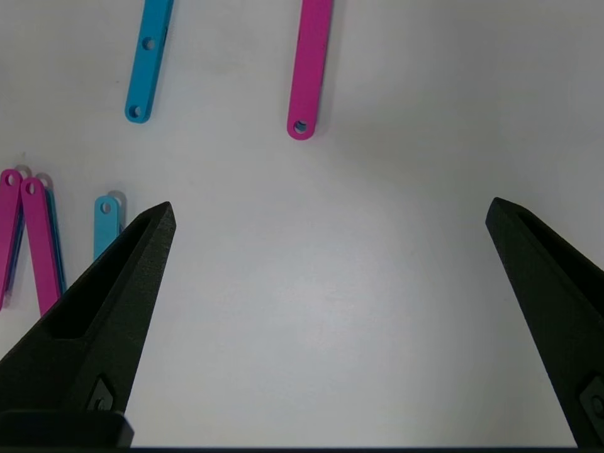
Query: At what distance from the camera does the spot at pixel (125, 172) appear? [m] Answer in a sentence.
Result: The depth of the spot at pixel (125, 172) is 0.322 m.
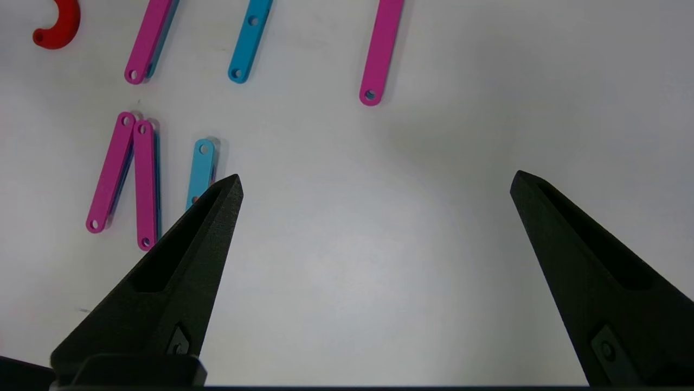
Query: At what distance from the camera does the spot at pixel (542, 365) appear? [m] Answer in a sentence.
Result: The depth of the spot at pixel (542, 365) is 0.299 m.
